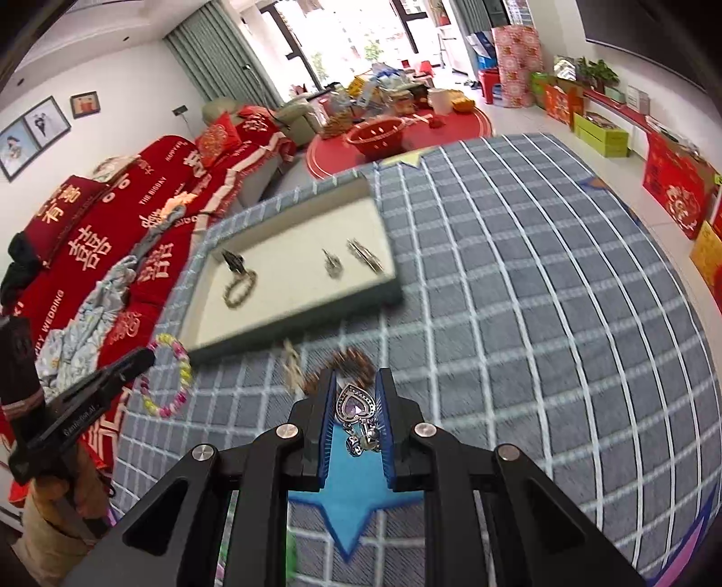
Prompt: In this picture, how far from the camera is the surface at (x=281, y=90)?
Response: Around 265.3 centimetres.

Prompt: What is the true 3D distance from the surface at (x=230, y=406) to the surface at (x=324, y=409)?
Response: Around 21.5 centimetres.

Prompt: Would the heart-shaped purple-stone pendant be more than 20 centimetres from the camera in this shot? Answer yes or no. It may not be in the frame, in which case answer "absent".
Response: No.

